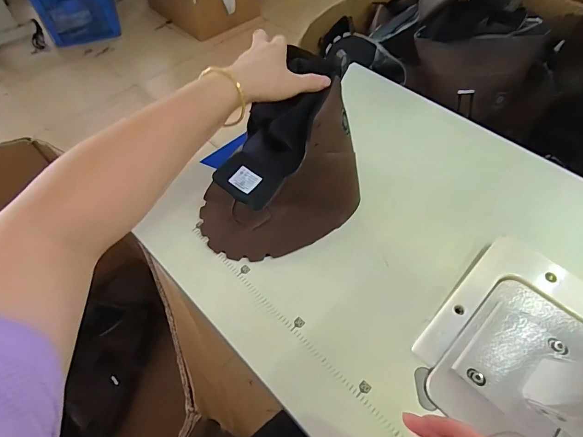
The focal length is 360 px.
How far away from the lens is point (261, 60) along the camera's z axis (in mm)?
385

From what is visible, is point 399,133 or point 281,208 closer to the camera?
point 281,208

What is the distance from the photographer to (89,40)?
7.455 ft

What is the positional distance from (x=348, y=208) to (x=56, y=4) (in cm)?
260.1

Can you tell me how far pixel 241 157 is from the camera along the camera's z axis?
1.559ft

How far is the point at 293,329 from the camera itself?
42.7 centimetres

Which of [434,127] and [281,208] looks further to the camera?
[434,127]

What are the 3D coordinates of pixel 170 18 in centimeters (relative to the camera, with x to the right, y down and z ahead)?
(-79.7, -131.2, 235.4)

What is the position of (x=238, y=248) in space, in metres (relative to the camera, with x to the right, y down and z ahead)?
(-0.072, 0.041, 0.484)

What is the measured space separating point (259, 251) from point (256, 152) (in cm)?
13.1

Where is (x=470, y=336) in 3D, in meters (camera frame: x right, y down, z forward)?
(0.201, 0.133, 0.404)

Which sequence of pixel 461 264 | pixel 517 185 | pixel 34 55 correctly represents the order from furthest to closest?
1. pixel 34 55
2. pixel 517 185
3. pixel 461 264

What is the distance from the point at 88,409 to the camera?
946 millimetres

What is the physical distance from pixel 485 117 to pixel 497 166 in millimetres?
147

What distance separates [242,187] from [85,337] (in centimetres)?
76.9

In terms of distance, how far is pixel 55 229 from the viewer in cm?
24.2

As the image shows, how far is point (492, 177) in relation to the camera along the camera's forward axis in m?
0.609

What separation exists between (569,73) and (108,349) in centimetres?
126.5

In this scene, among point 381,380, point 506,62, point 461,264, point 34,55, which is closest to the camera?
point 381,380

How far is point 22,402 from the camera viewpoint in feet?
0.549

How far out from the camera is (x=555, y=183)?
53.9cm

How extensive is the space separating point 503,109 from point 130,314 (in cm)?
104.1
